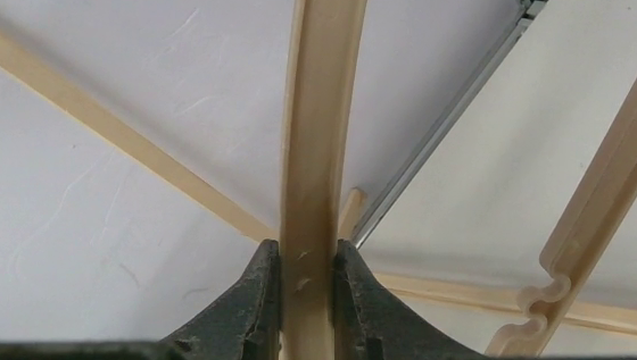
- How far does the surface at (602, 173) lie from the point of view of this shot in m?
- 0.163 m
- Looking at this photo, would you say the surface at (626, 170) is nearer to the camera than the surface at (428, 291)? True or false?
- true
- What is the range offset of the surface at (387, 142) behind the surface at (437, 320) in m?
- 0.173 m
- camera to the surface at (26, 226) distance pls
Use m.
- 0.515 m
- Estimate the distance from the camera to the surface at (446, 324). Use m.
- 0.526 m
